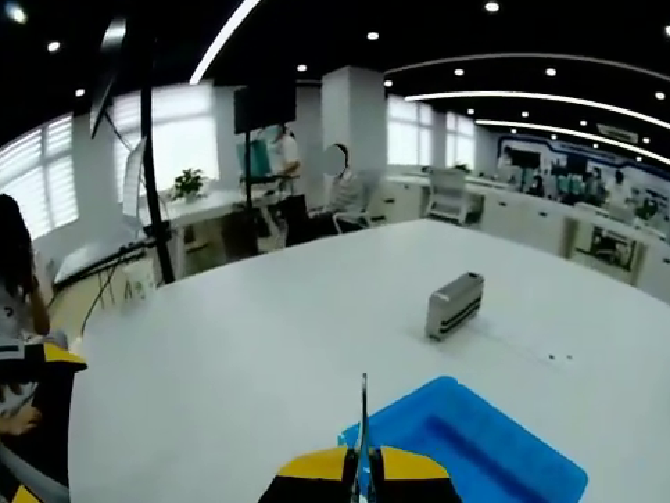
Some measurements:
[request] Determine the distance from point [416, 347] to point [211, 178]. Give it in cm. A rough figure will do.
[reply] approx. 419 centimeters
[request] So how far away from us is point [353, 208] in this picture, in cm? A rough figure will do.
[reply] approx. 227 centimeters
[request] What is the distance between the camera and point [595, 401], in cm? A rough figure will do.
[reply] approx. 21 centimeters
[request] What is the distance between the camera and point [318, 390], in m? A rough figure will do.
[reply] approx. 0.29 meters
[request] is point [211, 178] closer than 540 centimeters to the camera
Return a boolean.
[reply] true
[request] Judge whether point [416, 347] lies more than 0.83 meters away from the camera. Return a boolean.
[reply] false
